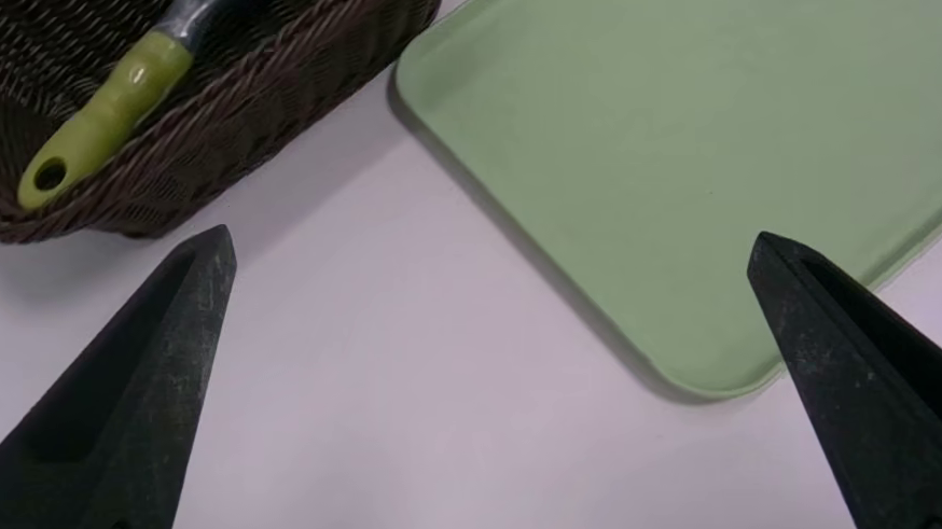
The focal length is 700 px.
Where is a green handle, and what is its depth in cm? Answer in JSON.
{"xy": [88, 139], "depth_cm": 32.6}
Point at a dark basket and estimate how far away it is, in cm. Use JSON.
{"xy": [2, 23], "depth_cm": 40.2}
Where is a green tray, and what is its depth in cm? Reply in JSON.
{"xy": [784, 55], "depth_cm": 38.0}
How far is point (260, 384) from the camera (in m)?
0.367
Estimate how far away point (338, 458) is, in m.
0.346
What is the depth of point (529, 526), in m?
0.319
